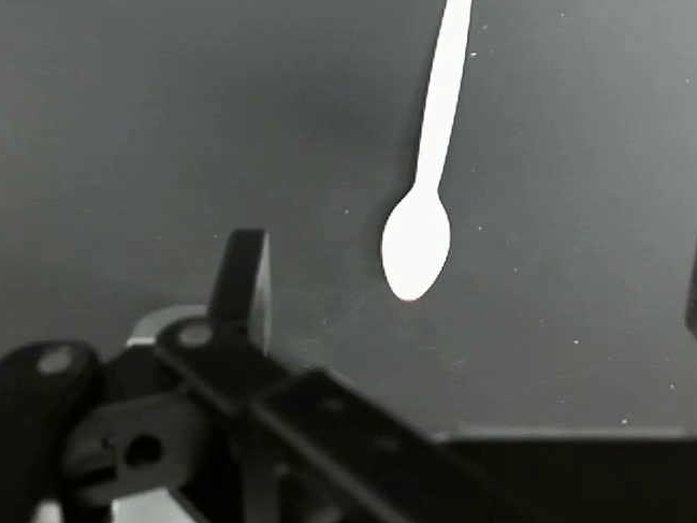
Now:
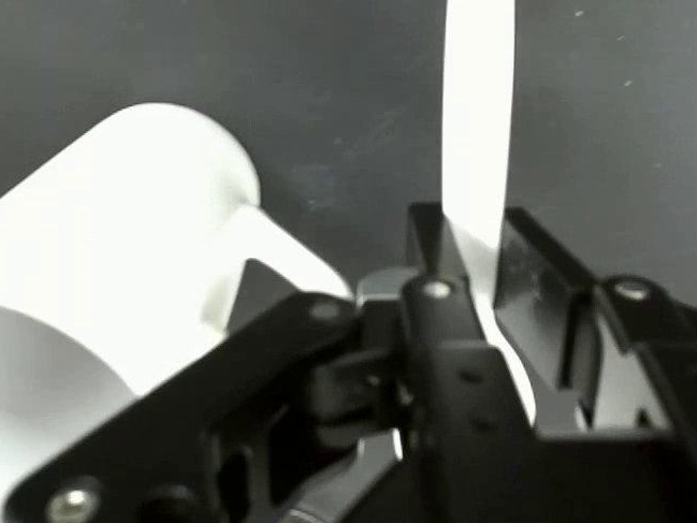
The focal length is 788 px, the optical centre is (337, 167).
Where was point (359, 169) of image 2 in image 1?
[342, 341]
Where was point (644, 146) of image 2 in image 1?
[534, 310]
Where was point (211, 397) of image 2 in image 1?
on the gripper
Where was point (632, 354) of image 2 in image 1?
on the gripper
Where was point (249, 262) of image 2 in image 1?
hidden
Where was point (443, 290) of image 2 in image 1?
on the gripper
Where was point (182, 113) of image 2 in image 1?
hidden
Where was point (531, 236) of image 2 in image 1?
on the gripper
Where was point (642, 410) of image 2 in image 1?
on the gripper
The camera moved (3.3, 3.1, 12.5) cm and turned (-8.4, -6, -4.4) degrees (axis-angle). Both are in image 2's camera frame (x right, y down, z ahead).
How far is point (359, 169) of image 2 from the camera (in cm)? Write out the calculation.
Same point in image 1: (342, 341)
Lens distortion: small
Without the rotation = (342, 341) rotated by (8.4, 6, 4.4) degrees = (415, 226)
Disparity in y = 226 - 169 = 57 px
Pixels from centre = 226 - 167 = 59 px
Depth = (focal length × move down - pixels from centre × move ahead) / disparity = (788 × 3.1 - 59 × 12.5) / 57 = (2442.8 - 737.5) / 57 = 1705.3 / 57 = 29.9 cm
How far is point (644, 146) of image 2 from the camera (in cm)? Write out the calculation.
Same point in image 1: (534, 310)
Lens distortion: small
Without the rotation = (534, 310) rotated by (8.4, 6, 4.4) degrees = (613, 214)
Disparity in y = 214 - 146 = 68 px
Pixels from centre = 214 - 167 = 47 px
Depth = (focal length × move down - pixels from centre × move ahead) / disparity = (788 × 3.1 - 47 × 12.5) / 68 = (2442.8 - 587.5) / 68 = 1855.3 / 68 = 27.3 cm
